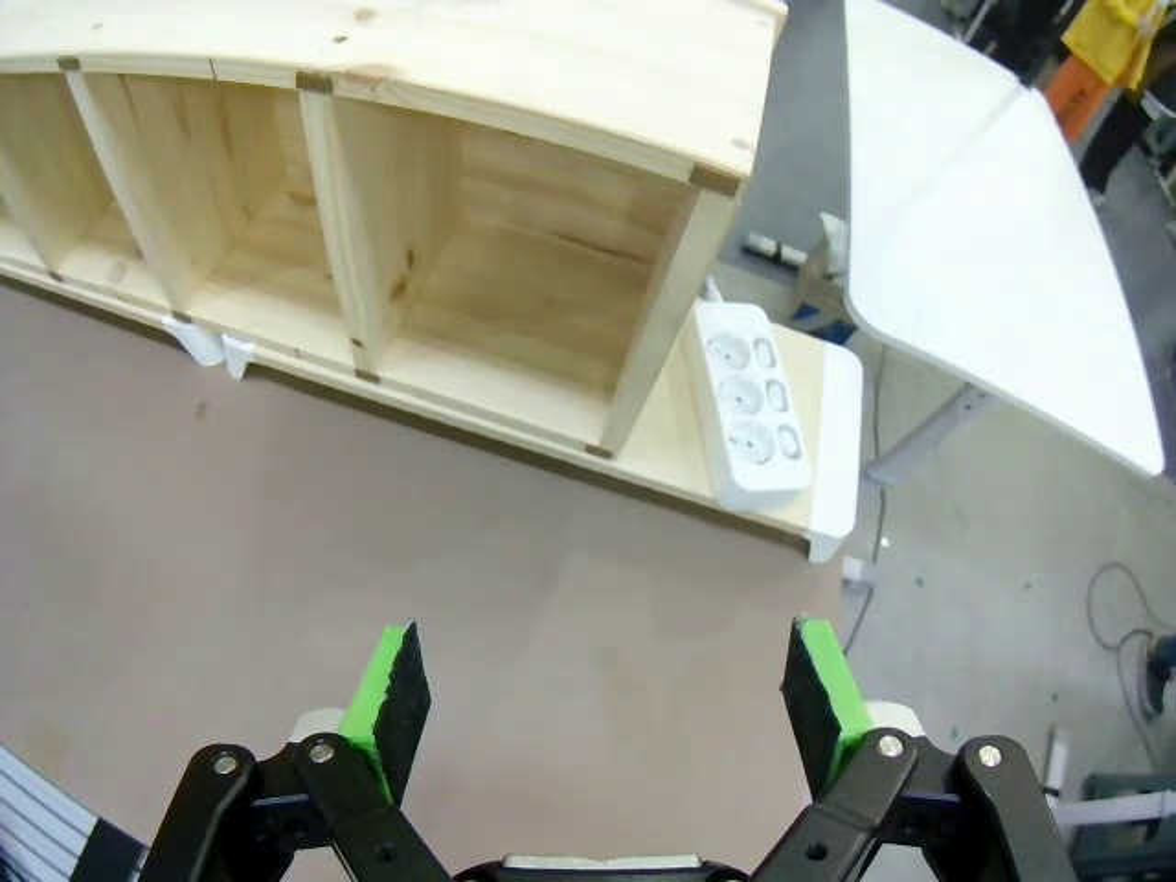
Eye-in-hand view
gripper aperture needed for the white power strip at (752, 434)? Approx. 78 millimetres
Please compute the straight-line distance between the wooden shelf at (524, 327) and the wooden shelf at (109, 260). Approx. 413 millimetres
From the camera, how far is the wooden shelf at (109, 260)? Approx. 498 millimetres
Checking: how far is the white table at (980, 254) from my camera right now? Approx. 846 millimetres
